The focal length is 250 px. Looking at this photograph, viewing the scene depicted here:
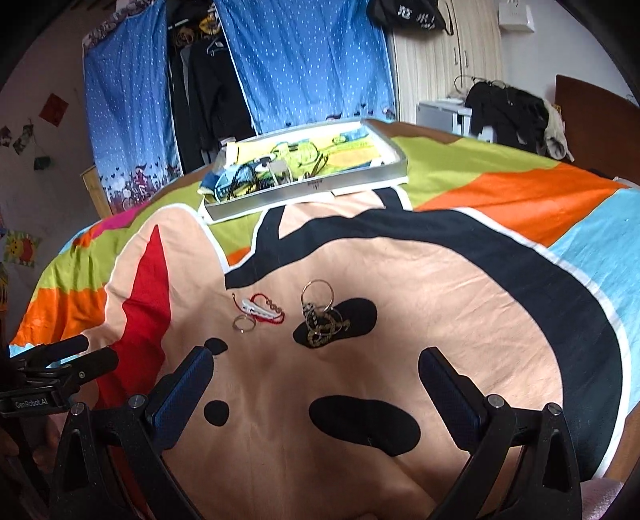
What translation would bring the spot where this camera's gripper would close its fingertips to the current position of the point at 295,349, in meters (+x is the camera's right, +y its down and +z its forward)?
(-0.023, 0.040, 0.127)

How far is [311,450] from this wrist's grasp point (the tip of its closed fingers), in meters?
0.104

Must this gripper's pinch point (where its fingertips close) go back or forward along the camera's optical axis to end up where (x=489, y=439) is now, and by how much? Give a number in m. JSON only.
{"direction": "back", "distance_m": 0.084}

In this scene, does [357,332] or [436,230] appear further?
[436,230]

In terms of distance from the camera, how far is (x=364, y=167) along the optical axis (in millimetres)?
349

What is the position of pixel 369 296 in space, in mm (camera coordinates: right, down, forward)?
(63, 21, 287)

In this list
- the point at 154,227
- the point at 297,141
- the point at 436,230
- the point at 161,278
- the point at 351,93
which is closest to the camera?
the point at 436,230

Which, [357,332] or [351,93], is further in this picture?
[351,93]

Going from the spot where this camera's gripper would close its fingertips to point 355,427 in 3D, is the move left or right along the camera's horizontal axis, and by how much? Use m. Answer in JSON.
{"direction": "right", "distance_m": 0.031}

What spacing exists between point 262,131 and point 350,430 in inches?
44.37

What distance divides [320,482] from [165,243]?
0.429 meters

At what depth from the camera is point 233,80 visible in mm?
797

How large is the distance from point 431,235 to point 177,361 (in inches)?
14.01

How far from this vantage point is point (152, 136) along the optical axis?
861 millimetres

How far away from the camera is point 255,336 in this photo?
28.6 centimetres

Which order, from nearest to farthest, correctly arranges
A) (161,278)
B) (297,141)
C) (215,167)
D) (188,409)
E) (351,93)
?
(188,409) → (161,278) → (215,167) → (297,141) → (351,93)

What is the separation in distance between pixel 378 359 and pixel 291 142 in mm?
500

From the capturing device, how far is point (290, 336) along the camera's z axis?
276 mm

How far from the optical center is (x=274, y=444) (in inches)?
6.64

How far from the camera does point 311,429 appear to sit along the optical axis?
6.75 inches

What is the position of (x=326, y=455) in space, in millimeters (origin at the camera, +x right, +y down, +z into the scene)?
(8, 138, 155)

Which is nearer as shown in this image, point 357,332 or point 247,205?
point 357,332

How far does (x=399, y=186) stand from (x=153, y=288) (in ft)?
1.451

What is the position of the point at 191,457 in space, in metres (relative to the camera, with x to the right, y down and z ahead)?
(-0.117, 0.167, 0.162)

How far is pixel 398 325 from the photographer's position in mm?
253

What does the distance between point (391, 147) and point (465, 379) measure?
44.1cm

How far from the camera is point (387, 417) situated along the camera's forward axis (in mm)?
178
